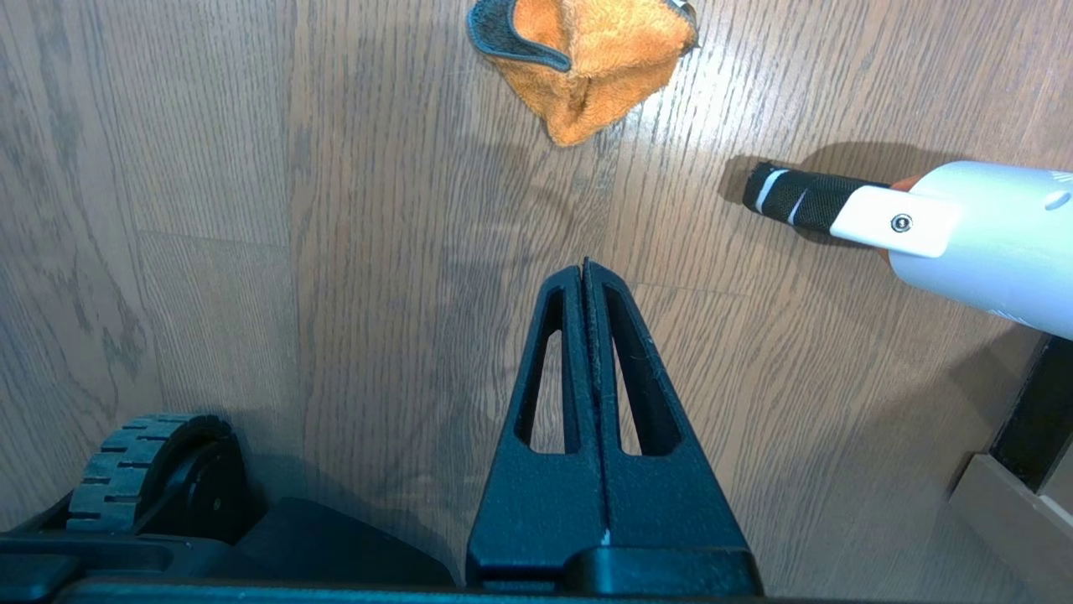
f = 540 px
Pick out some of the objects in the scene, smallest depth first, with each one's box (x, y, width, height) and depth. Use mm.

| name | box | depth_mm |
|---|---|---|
| white bottle | [830, 161, 243, 178] | 259 |
| orange cloth | [469, 0, 228, 146] | 325 |

